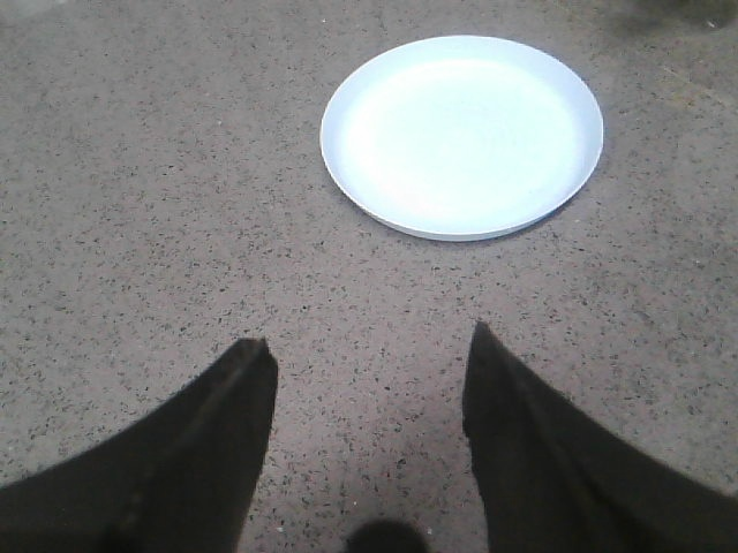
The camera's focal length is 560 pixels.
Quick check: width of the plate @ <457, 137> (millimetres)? 182 millimetres
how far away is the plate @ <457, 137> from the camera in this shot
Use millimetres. 392 millimetres
